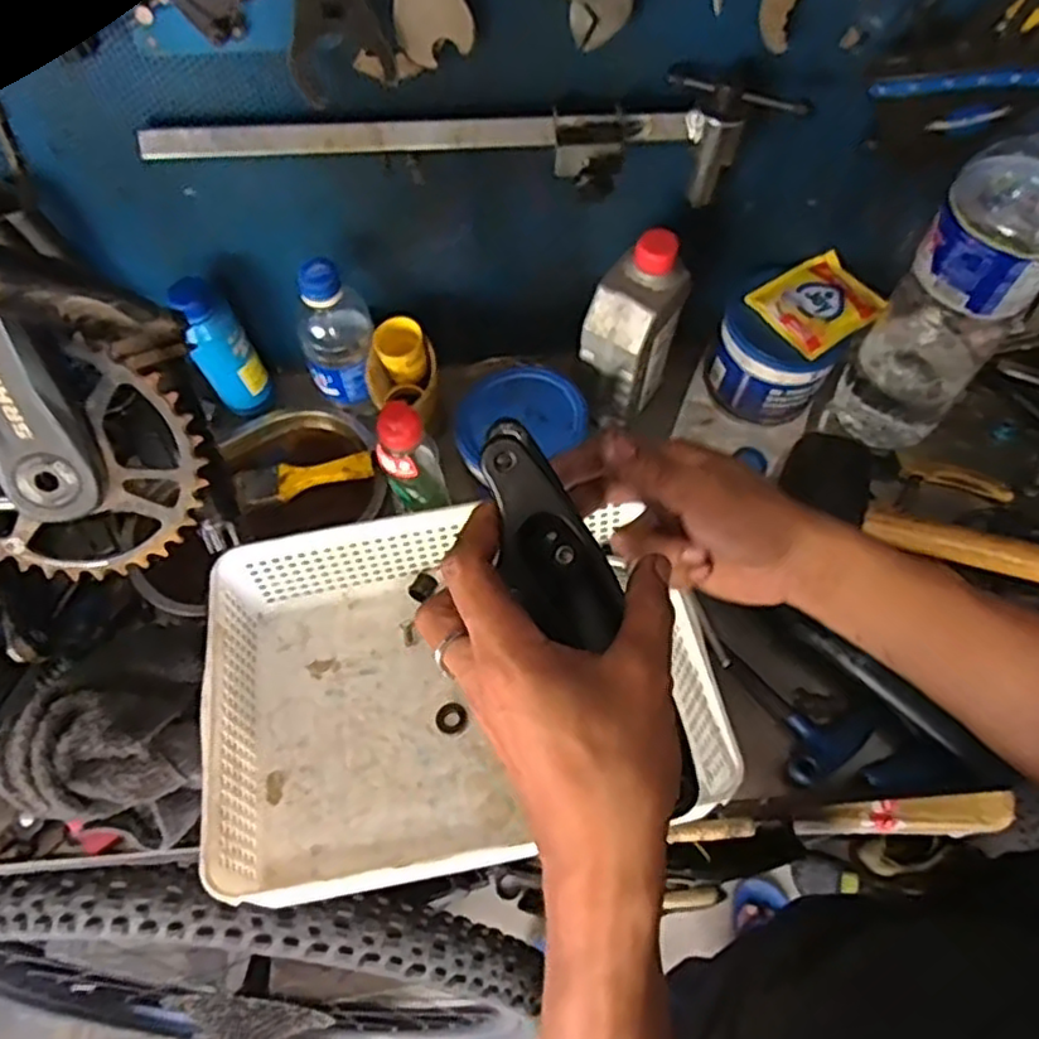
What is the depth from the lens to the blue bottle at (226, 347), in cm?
67.4
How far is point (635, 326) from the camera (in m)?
0.616
